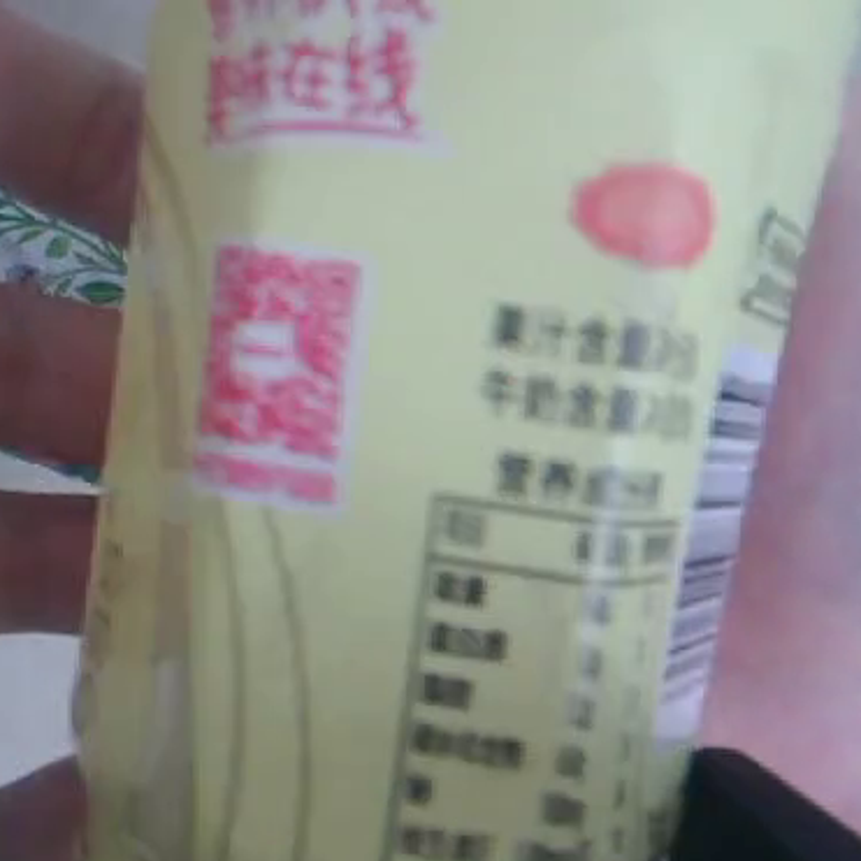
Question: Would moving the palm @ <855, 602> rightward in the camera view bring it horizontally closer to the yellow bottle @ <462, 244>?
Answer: no

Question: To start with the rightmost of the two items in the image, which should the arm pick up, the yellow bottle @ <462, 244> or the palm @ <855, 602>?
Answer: the palm

